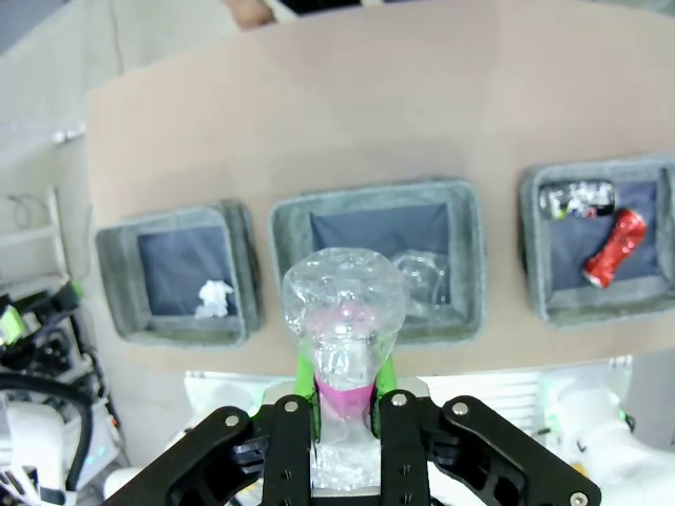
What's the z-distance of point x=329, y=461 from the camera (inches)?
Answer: 4.9 in
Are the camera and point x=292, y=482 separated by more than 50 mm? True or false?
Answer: true
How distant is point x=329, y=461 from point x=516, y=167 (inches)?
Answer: 20.4 in
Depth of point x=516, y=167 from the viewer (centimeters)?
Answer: 51.3 cm
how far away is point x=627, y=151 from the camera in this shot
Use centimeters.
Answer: 46.3 cm
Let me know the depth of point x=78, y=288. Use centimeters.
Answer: 189.3 cm
